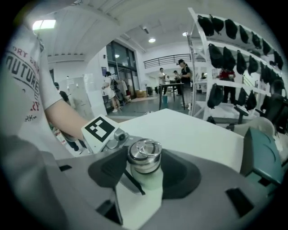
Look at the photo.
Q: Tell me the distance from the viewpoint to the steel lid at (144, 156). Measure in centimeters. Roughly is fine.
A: Somewhere near 9 centimeters.
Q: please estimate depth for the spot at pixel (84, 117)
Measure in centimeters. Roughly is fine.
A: I'd say 178 centimeters.
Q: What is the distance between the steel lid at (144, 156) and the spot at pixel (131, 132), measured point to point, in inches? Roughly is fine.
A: About 12 inches apart.
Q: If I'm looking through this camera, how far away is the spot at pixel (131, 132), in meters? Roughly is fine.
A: It's about 0.38 meters away.
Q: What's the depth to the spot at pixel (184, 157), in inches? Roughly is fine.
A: It's 3 inches away.
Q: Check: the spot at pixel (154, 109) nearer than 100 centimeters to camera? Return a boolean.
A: false
